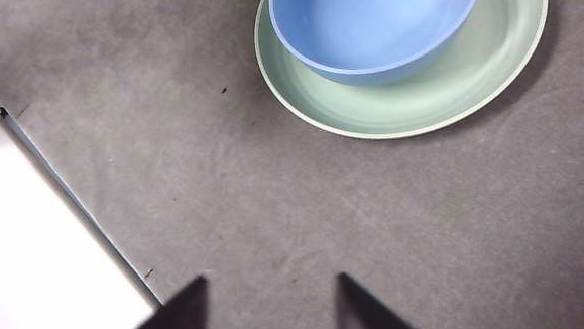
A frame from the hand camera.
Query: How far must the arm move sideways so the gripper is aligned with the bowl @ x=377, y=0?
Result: My estimate is 8.2 cm right.
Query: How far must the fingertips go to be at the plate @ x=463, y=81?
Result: The fingertips are 24.0 cm from the plate.
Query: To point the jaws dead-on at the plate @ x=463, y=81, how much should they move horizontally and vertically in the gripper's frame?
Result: Move the gripper 12.8 cm right and 2.4 cm up.
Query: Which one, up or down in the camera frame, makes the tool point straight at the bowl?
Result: Needs to go up.
